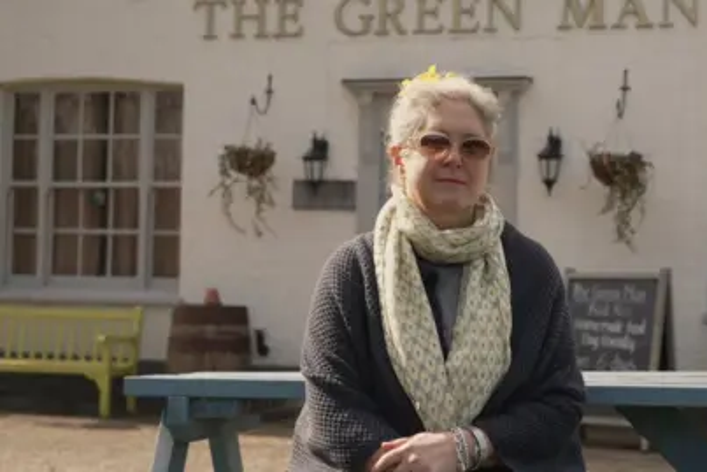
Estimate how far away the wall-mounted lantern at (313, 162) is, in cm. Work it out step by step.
Opposite edges: (325, 137), (313, 193)
True size ≈ 38.2 cm
Size in the image = √((325 − 313)² + (193 − 137)²) = 57 px
Focal length ≈ 1410 px
Depth = focal length × true size ÷ size in the image = 1410 × 38.2 ÷ 57 = 944.9 cm
